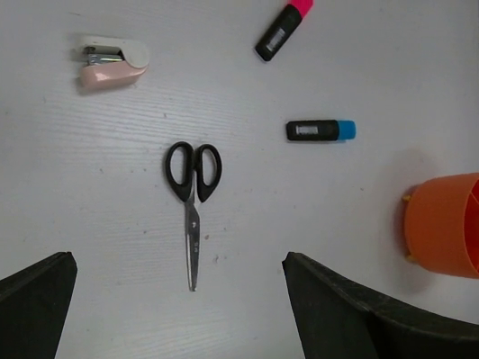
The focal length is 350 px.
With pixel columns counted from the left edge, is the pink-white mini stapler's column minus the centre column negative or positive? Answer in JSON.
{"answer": "negative"}
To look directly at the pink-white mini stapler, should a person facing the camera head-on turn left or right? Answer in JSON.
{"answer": "right"}
